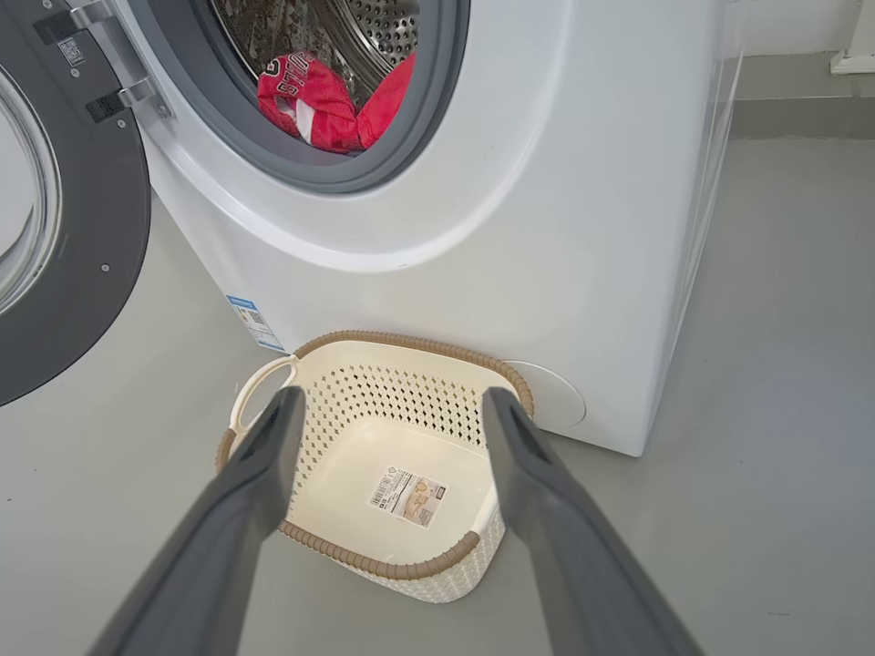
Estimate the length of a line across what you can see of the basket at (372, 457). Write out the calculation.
True size ≈ 22.5 cm
Opposite edges: (336, 560), (415, 338)
Size in the image = sqrt((415 - 336)^2 + (560 - 338)^2) = 236 px
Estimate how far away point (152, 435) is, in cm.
69.7
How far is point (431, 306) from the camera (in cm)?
43.3
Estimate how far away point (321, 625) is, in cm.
42.3
